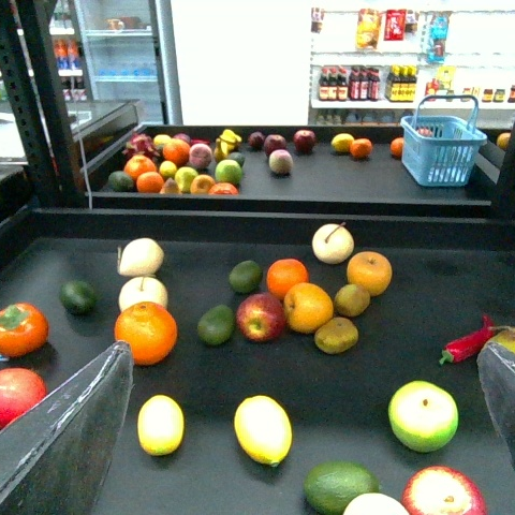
Q1. At which pixel can you see an avocado, and how far away, in cm?
A1. [340, 485], 46.4 cm

